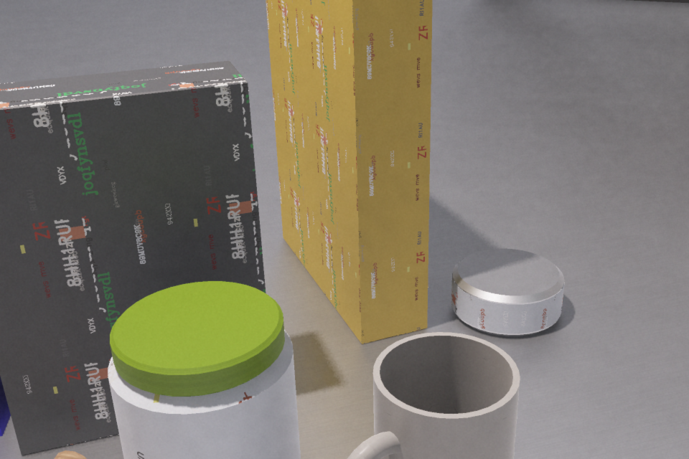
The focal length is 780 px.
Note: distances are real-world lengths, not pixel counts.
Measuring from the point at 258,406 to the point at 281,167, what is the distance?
37.7cm

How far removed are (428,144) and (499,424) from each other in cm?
24.4

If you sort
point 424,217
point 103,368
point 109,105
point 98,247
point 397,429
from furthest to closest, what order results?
1. point 424,217
2. point 103,368
3. point 98,247
4. point 109,105
5. point 397,429

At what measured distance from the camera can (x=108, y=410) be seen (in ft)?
1.59

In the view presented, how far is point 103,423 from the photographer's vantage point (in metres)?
0.49

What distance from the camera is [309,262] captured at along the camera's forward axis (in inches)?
26.43

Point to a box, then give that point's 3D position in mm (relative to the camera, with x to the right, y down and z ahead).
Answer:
[112, 224], at (-130, -3, 437)

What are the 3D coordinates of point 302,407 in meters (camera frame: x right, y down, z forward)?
(-0.028, 0.117, 0.513)

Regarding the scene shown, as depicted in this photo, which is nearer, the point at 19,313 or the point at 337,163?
the point at 19,313

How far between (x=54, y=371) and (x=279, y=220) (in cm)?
35.2

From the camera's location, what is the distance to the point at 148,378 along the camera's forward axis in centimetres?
33.9

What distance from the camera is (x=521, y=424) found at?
490mm

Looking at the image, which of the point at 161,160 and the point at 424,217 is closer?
the point at 161,160

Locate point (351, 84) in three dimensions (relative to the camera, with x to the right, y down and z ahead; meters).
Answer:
(0.004, -0.093, 0.499)

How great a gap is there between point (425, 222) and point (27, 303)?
0.27 metres

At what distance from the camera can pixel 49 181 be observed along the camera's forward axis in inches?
16.40

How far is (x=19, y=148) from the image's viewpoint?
405mm

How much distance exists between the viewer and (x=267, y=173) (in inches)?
35.70

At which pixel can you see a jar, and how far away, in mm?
(204, 375), 336 mm
